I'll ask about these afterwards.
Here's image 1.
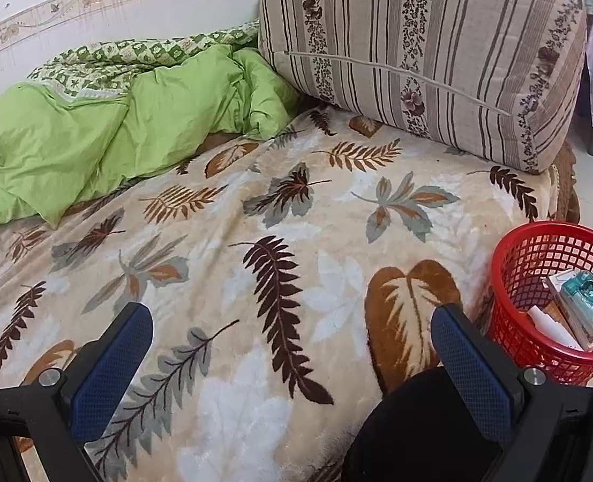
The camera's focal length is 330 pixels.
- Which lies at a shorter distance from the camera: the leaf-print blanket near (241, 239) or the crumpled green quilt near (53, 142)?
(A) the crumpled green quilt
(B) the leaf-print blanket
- B
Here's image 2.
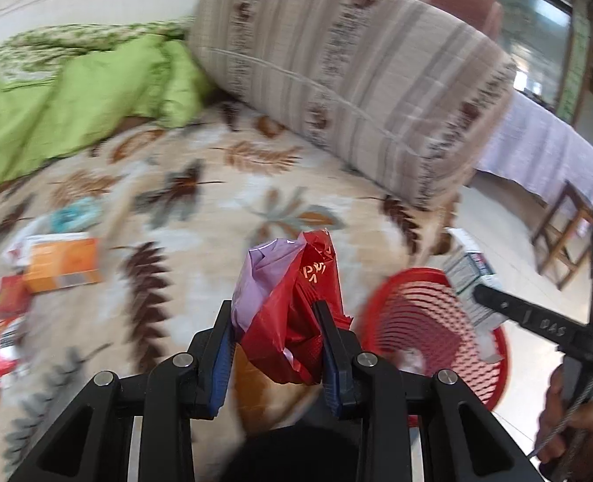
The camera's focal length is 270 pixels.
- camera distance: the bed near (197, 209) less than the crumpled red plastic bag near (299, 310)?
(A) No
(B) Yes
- A
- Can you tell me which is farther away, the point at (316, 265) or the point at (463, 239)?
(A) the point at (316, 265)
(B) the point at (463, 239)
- B
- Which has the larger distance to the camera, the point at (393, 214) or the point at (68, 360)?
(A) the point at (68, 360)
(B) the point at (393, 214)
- B
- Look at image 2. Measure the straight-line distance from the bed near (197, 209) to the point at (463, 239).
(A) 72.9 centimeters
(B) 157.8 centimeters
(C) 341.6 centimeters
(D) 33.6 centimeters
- D
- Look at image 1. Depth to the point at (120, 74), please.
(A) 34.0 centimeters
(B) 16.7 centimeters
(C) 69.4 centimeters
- C
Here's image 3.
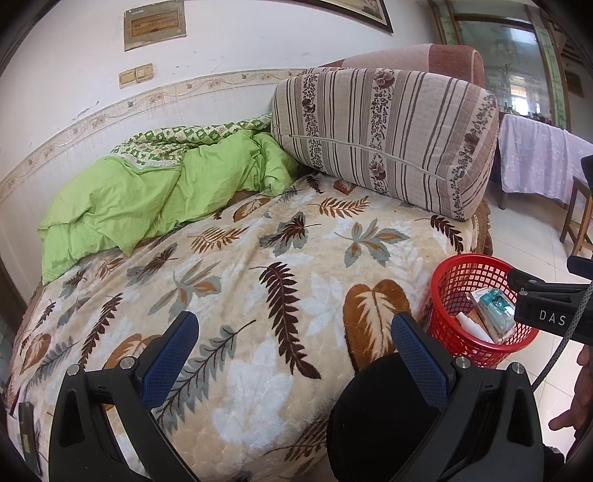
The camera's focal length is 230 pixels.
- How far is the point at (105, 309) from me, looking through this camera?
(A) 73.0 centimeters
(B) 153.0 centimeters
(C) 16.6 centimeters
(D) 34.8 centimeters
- D
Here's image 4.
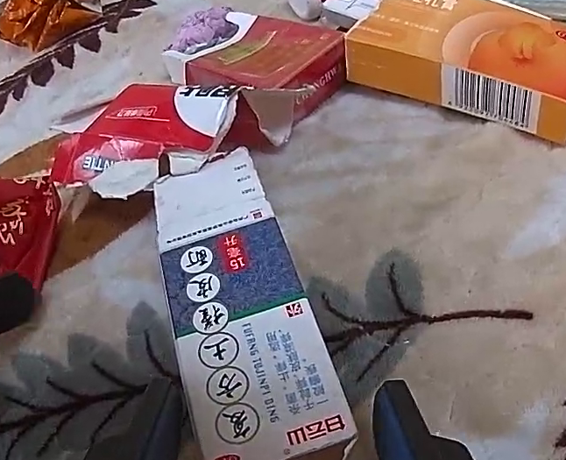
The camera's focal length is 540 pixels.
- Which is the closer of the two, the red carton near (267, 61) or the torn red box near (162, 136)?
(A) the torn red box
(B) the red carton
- A
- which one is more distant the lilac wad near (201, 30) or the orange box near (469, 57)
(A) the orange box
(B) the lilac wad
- B
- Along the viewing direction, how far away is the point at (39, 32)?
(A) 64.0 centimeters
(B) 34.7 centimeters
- B
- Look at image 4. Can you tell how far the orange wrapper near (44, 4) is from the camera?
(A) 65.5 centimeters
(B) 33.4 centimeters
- B
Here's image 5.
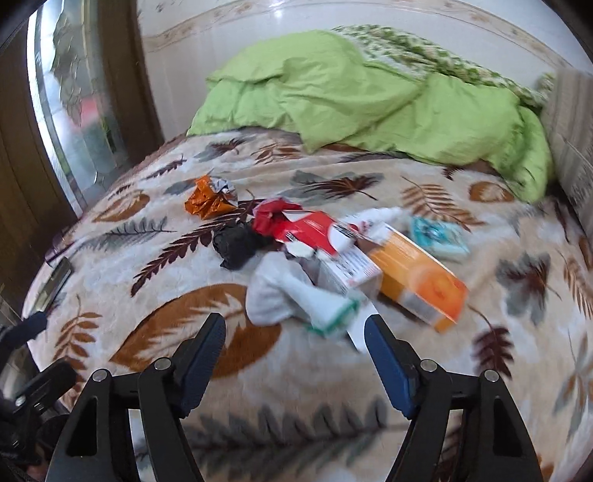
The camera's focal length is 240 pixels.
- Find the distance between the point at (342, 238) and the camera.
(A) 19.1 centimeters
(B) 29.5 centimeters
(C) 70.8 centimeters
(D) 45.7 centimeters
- A
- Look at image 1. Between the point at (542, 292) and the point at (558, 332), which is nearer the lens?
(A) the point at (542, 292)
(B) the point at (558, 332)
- B
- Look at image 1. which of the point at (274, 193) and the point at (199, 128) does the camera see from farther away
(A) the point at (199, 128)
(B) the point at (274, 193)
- A
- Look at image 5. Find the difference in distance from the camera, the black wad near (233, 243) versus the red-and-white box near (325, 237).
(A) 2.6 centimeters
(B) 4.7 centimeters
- B
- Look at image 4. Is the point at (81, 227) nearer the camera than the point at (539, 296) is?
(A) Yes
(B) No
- B
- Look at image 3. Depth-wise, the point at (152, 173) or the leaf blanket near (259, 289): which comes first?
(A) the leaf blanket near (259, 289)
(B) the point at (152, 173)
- A
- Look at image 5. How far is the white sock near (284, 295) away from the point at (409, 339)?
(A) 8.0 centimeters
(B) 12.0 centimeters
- B
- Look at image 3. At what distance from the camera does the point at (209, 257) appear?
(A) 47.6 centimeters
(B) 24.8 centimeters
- A
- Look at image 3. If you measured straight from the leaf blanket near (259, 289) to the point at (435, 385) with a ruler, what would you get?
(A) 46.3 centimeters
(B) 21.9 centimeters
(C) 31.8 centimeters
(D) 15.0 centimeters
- C
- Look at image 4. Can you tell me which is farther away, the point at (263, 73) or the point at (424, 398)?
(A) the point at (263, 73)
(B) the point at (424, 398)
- A
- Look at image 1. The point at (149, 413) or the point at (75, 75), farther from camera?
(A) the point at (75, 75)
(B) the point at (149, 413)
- A
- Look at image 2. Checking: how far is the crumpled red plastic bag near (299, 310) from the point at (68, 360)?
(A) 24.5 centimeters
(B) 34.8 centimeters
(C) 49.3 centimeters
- A
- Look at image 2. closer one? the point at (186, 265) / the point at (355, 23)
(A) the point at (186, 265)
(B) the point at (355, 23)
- A
